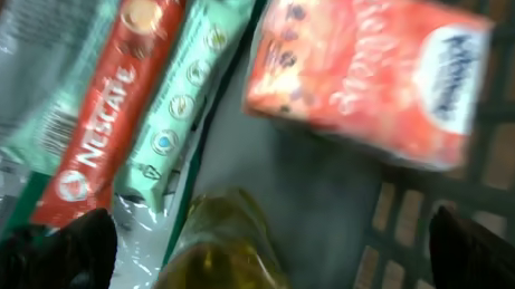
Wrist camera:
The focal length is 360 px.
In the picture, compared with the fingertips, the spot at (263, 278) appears lower.
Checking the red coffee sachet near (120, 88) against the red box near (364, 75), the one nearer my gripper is the red box.
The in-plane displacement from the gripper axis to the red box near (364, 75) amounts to 1.1 inches to the right and 1.1 inches up.
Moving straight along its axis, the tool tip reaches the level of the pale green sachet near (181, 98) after 3.5 inches.
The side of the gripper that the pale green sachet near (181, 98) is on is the left.
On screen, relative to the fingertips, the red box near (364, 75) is higher.
